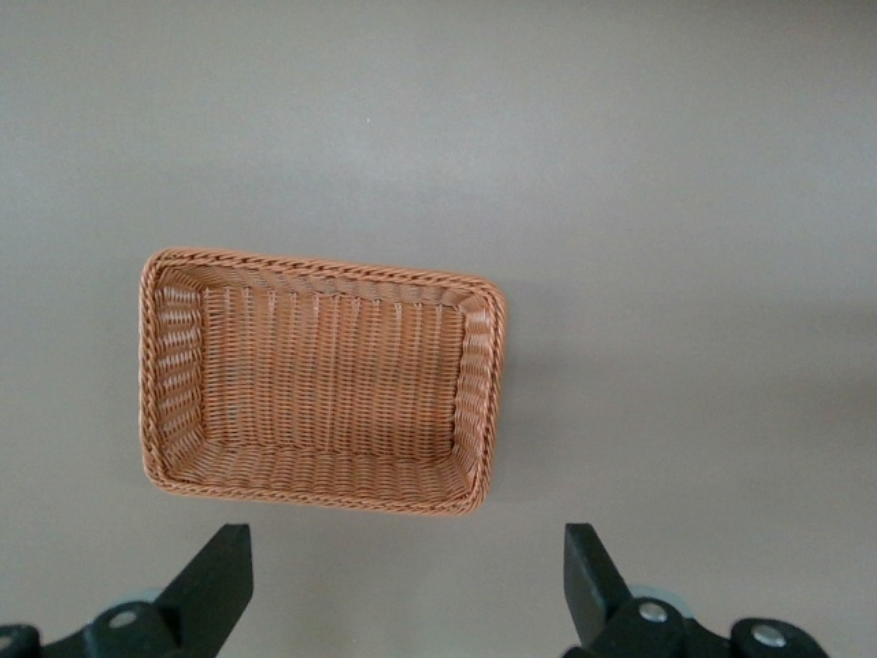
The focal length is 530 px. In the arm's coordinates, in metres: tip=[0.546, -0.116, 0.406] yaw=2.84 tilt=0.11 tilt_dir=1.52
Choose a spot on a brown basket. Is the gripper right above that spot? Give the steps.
Brown basket: at (318, 383)
Spot straight below the gripper: (422, 320)
Offset right in the picture ≈ -0.112 m
Offset up in the picture ≈ -0.064 m
Picture right, in the arm's axes = (cos(yaw), sin(yaw)) = (cos(2.84), sin(2.84)) = (-0.955, 0.297)
Picture up, in the arm's axes = (-sin(yaw), cos(yaw)) = (-0.297, -0.955)
Move = offset right · picture right + offset up · picture up = -0.112 · (-0.955, 0.297) + (-0.064) · (-0.297, -0.955) = (0.126, 0.028) m
New position = tip + move = (0.546, -0.116) + (0.126, 0.028) = (0.672, -0.088) m
Length of the move = √(0.126² + 0.028²) = 0.129 m
Lined up (within 0.02 m)? 0.129 ≥ 0.02, so no
